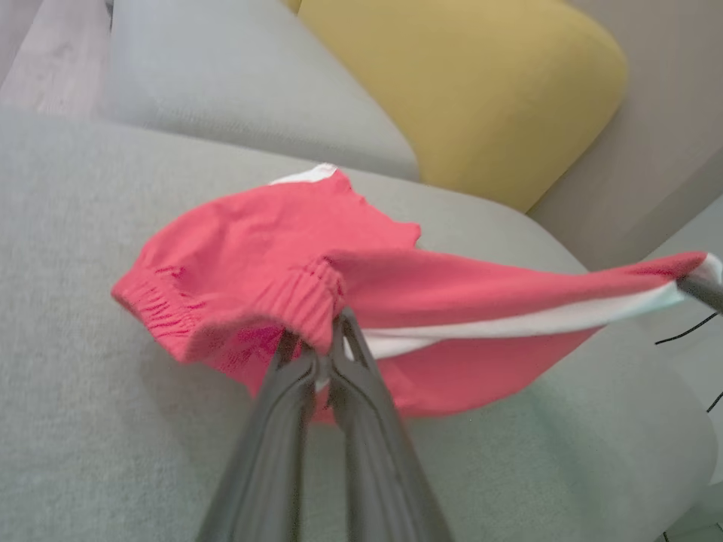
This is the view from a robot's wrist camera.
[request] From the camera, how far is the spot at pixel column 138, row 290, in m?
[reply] 0.16 m
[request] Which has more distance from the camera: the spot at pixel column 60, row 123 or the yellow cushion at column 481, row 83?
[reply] the yellow cushion at column 481, row 83
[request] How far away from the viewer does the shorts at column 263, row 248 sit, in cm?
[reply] 27 cm
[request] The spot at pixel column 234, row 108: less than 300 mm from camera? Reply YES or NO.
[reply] NO
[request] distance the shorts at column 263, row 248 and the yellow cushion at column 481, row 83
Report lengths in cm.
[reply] 67 cm
